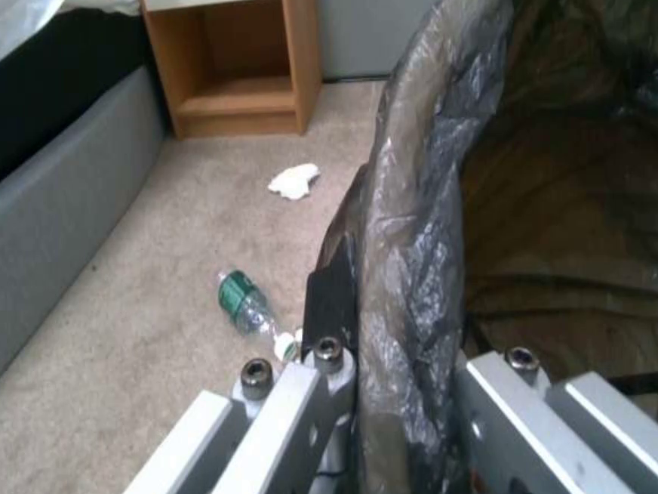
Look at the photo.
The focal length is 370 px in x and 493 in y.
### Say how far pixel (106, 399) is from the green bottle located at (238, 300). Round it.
about 0.22 meters

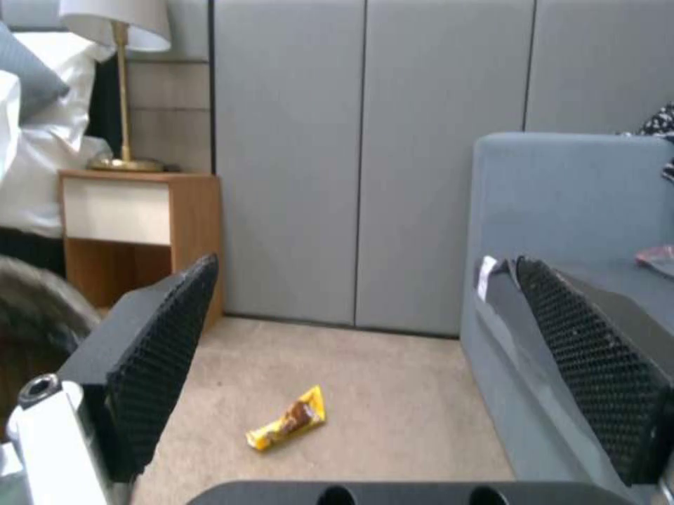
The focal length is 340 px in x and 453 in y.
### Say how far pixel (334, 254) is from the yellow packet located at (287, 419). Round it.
about 0.62 meters

